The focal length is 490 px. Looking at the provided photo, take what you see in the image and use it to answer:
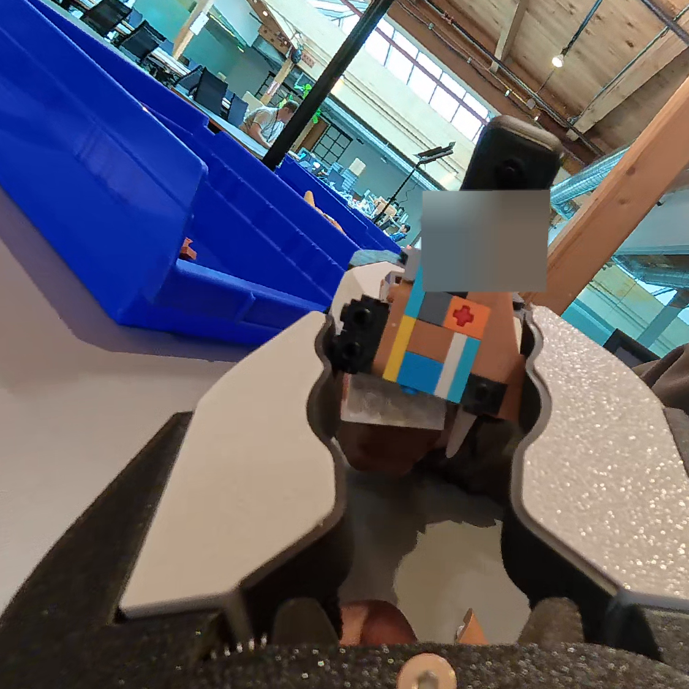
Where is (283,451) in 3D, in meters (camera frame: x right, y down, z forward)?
(-0.009, 0.018, 0.086)

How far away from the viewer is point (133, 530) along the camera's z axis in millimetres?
76

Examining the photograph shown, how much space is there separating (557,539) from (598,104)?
557.4 cm

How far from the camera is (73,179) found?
31.8 cm

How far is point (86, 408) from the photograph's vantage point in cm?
22.7

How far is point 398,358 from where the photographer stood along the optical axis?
0.115 metres

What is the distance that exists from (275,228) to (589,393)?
0.433 m

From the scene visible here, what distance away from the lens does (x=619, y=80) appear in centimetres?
394.7

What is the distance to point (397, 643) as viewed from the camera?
182mm

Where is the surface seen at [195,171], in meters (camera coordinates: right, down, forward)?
(-0.069, -0.085, 0.262)

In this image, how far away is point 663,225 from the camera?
13.726 feet

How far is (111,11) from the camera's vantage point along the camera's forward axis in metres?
4.775

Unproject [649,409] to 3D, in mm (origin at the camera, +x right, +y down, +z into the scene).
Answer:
(57, 12, 82)

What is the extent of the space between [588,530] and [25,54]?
0.413 metres

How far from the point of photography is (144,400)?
0.255 metres

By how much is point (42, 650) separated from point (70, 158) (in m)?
0.315
